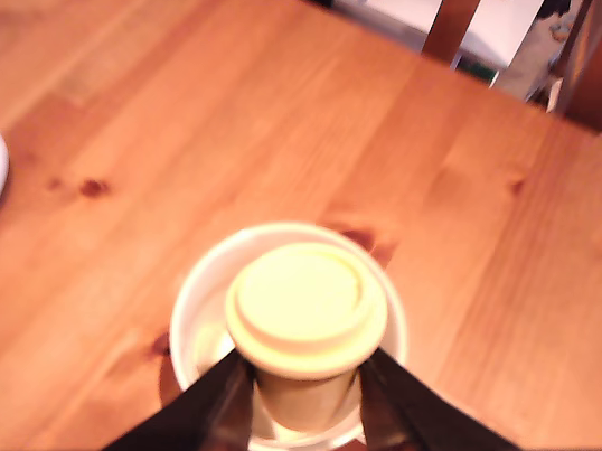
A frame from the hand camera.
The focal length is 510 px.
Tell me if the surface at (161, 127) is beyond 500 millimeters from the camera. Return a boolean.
false
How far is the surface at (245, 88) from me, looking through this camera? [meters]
approximately 0.327 meters
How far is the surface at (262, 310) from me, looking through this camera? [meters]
approximately 0.098 meters
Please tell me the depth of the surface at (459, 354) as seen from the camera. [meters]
approximately 0.258 meters
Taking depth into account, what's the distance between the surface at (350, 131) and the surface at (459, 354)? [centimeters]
approximately 14.6 centimeters
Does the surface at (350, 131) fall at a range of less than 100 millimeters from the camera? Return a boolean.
false
